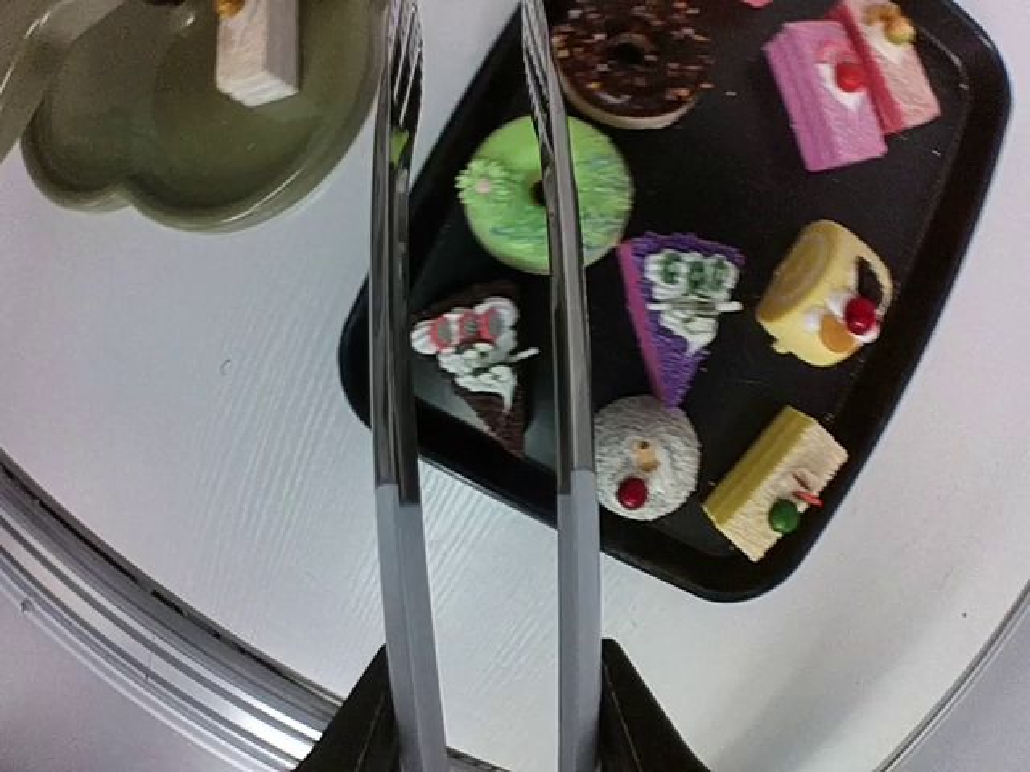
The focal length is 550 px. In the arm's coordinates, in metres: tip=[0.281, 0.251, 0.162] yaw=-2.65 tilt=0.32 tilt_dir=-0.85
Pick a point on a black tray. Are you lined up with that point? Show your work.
Black tray: pixel (720, 176)
Going straight down, the gripper lands at: (526, 445)
Gap right in the picture ~ 0.090 m
Gap up in the picture ~ 0.125 m
Picture right, in the arm's axes = (cos(yaw), sin(yaw)) = (cos(-2.65), sin(-2.65)) = (-0.882, -0.472)
Picture up, in the arm's axes = (-sin(yaw), cos(yaw)) = (0.472, -0.882)
Move = gap right * picture right + gap up * picture up = 0.090 * (-0.882, -0.472) + 0.125 * (0.472, -0.882) = (-0.020, -0.153) m
Target = tip + move = (0.281, 0.251) + (-0.020, -0.153) = (0.261, 0.098) m
Length of the move = sqrt((-0.020)**2 + (-0.153)**2) = 0.154 m
Lined up (within 0.02 m)? 0.154 >= 0.02, so no
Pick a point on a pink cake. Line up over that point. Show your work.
Pink cake: pixel (813, 60)
Going straight down, the gripper lands at: (526, 445)
Gap right in the picture ~ 0.126 m
Gap up in the picture ~ 0.174 m
Picture right, in the arm's axes = (cos(yaw), sin(yaw)) = (cos(-2.65), sin(-2.65)) = (-0.882, -0.472)
Picture up, in the arm's axes = (-sin(yaw), cos(yaw)) = (0.472, -0.882)
Move = gap right * picture right + gap up * picture up = 0.126 * (-0.882, -0.472) + 0.174 * (0.472, -0.882) = (-0.029, -0.213) m
Target = tip + move = (0.281, 0.251) + (-0.029, -0.213) = (0.252, 0.038) m
Length of the move = sqrt((-0.029)**2 + (-0.213)**2) = 0.215 m
Lined up before moving (within 0.02 m)? 0.215 >= 0.02, so no
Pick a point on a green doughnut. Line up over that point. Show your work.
Green doughnut: pixel (499, 177)
Going straight down, the gripper lands at: (526, 445)
Gap right in the picture ~ -0.008 m
Gap up in the picture ~ 0.114 m
Picture right, in the arm's axes = (cos(yaw), sin(yaw)) = (cos(-2.65), sin(-2.65)) = (-0.882, -0.472)
Picture up, in the arm's axes = (-sin(yaw), cos(yaw)) = (0.472, -0.882)
Move = gap right * picture right + gap up * picture up = -0.008 * (-0.882, -0.472) + 0.114 * (0.472, -0.882) = (0.061, -0.097) m
Target = tip + move = (0.281, 0.251) + (0.061, -0.097) = (0.342, 0.154) m
Length of the move = sqrt(0.061**2 + (-0.097)**2) = 0.115 m
Lined up before moving (within 0.02 m)? 0.115 >= 0.02, so no
